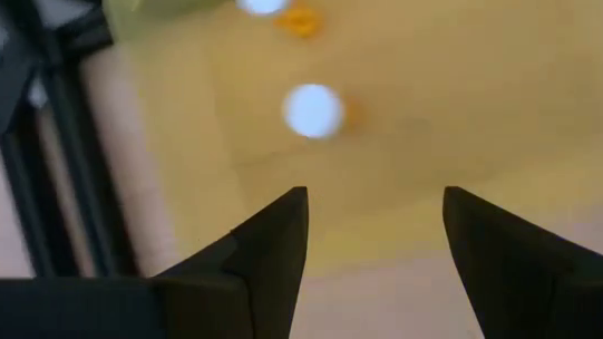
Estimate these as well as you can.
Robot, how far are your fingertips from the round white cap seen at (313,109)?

7.9 cm

